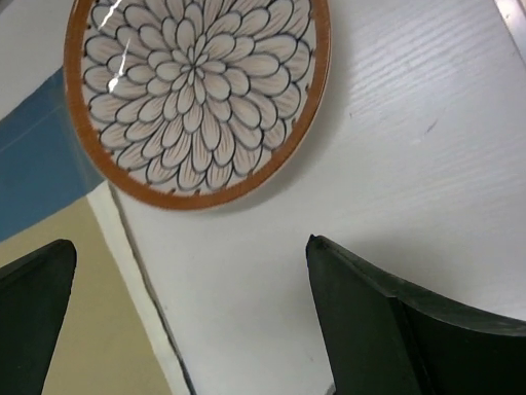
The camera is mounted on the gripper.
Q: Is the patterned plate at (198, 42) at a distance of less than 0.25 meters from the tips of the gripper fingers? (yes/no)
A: yes
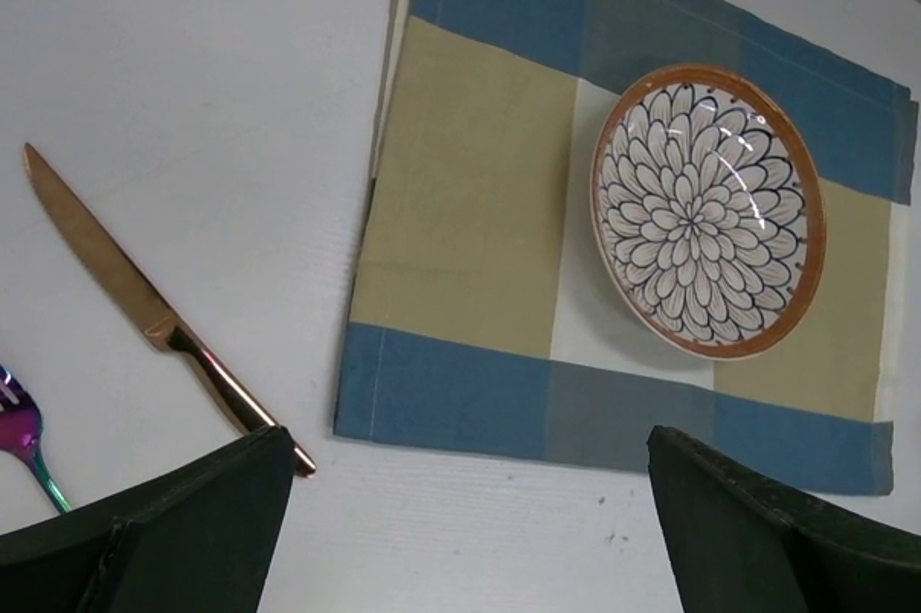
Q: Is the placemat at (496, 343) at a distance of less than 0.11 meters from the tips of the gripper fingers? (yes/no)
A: no
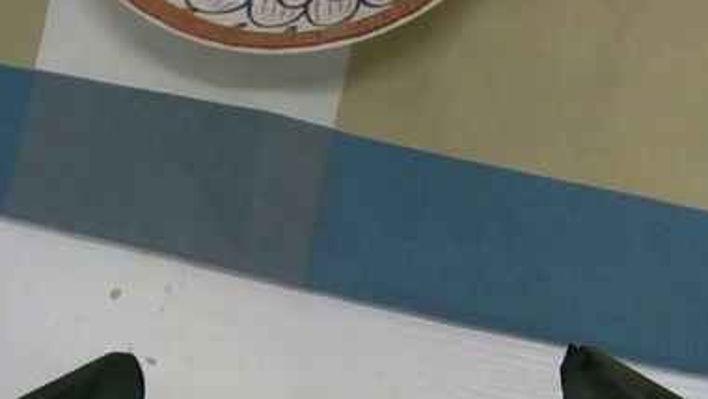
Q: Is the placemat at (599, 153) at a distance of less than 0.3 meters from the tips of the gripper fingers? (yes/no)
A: yes
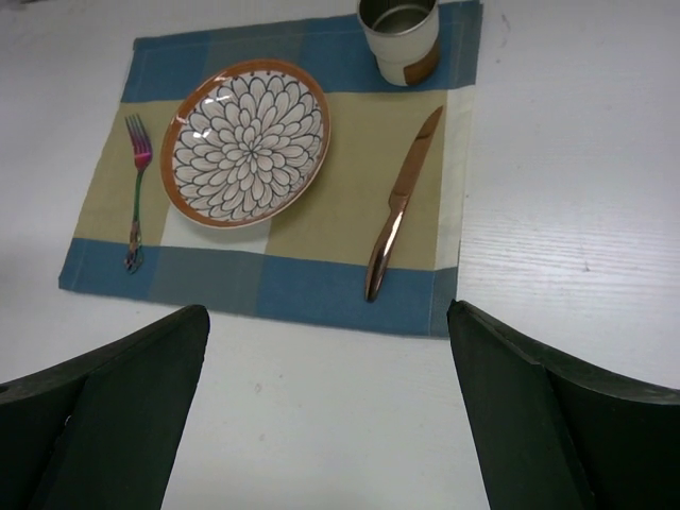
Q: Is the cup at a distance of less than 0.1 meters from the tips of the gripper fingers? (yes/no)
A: no
